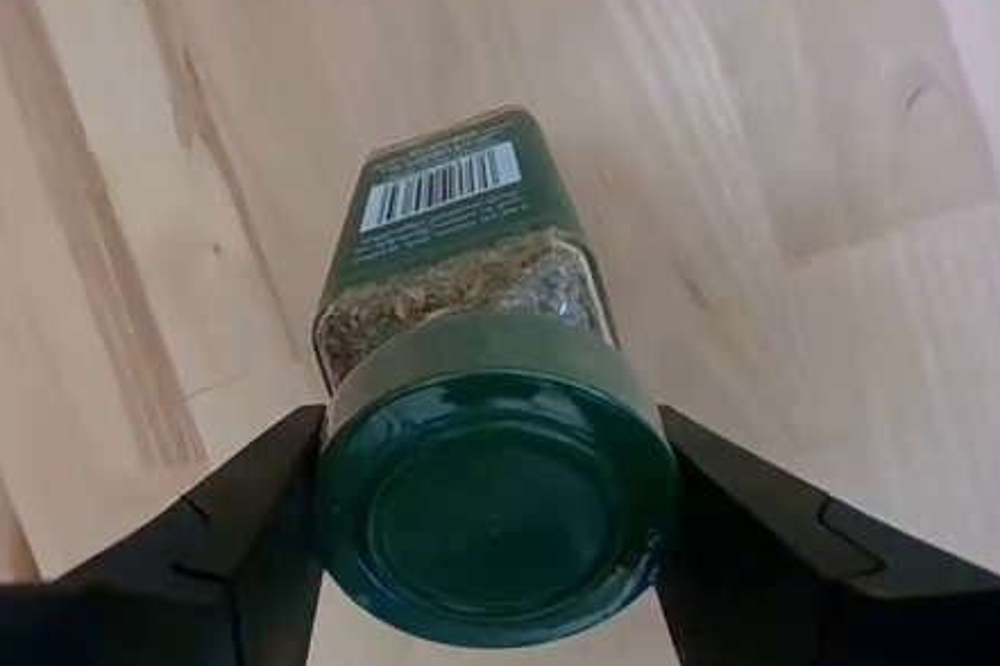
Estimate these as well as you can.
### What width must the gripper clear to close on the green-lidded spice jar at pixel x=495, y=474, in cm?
3.7 cm

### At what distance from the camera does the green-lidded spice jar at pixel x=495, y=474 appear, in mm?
81 mm

